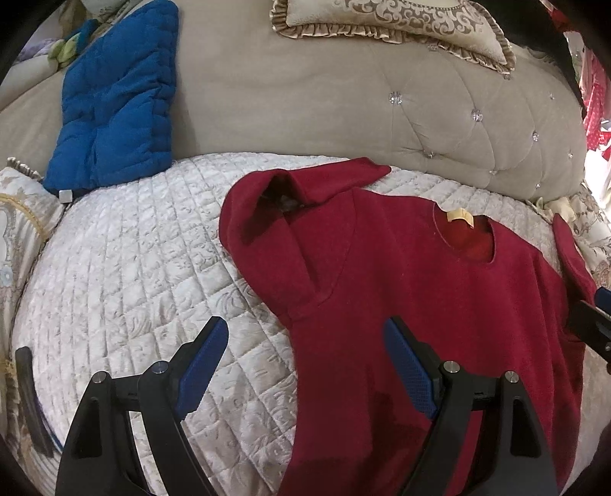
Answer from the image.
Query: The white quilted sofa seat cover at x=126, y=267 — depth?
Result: 224 mm
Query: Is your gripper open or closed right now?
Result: It's open.
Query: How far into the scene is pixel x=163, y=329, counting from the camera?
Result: 178 mm
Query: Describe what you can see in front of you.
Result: A dark red long-sleeved garment lies spread out on a sofa with a white quilted cover and a tufted beige backrest, with cushions around it and black gripper fingers in the foreground.
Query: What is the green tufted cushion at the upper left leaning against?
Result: The sofa backrest, but the cushion is blue.
